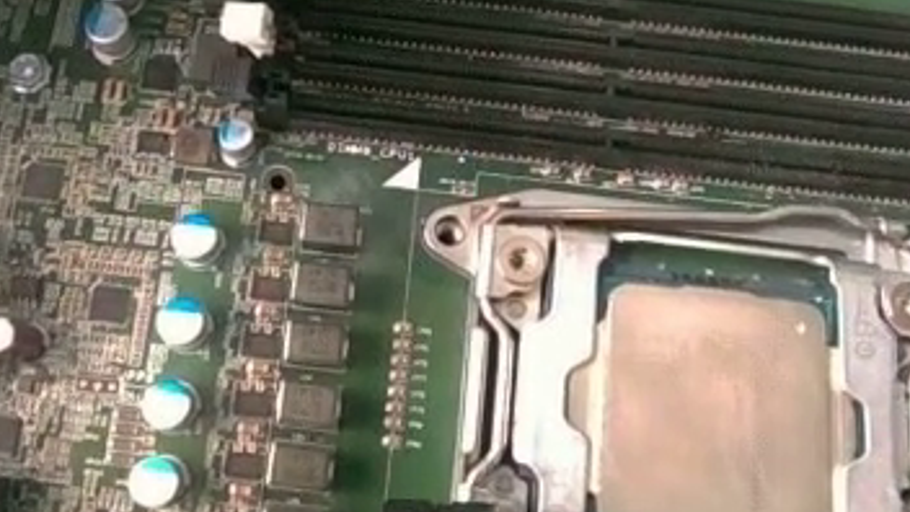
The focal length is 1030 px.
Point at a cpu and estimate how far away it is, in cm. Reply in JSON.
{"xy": [719, 415], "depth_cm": 17.1}
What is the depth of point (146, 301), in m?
0.18
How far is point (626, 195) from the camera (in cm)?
19.0
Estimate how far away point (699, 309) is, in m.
0.18
